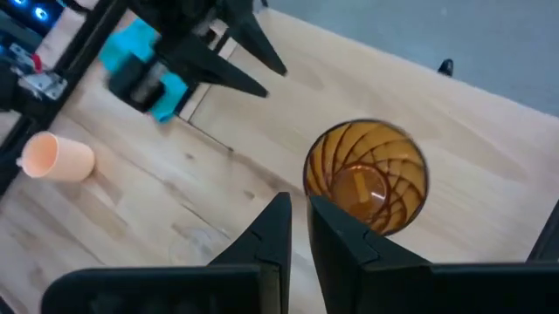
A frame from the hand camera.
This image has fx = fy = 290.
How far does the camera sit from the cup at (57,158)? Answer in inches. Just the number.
20.2

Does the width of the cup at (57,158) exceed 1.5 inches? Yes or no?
yes

